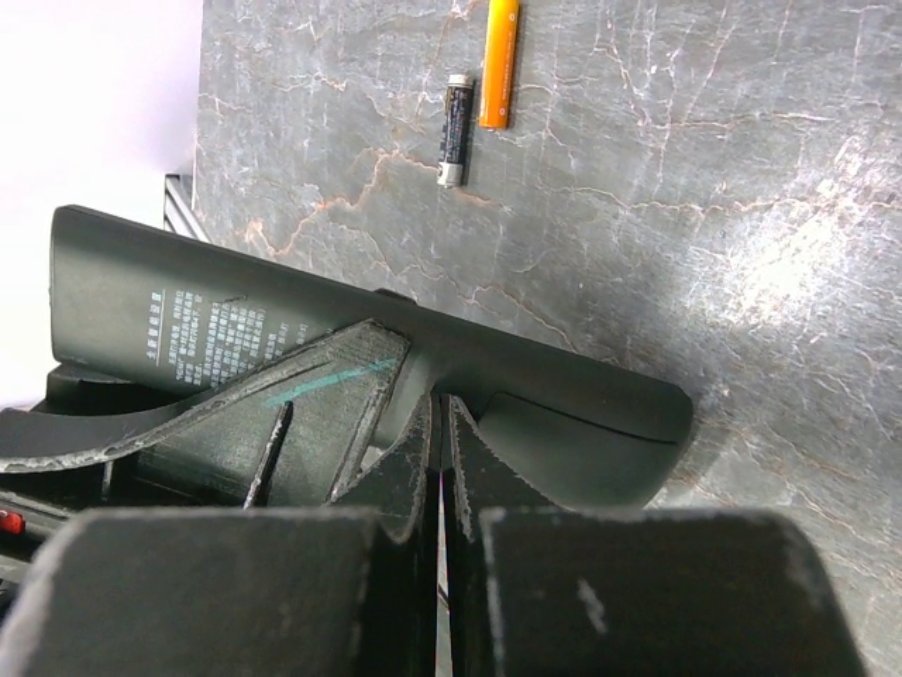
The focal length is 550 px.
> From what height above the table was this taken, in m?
0.157 m
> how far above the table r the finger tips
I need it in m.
0.067 m
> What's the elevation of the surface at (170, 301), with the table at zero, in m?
0.121 m
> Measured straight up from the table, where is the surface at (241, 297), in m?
0.106 m
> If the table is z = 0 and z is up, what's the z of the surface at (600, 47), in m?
0.000 m
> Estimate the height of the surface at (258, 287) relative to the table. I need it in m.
0.102 m
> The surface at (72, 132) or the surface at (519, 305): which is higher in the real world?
The surface at (72, 132)
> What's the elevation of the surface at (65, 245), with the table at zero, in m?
0.140 m
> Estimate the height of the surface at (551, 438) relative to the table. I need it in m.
0.043 m
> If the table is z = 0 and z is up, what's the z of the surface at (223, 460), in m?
0.111 m
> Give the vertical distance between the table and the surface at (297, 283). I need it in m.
0.092 m
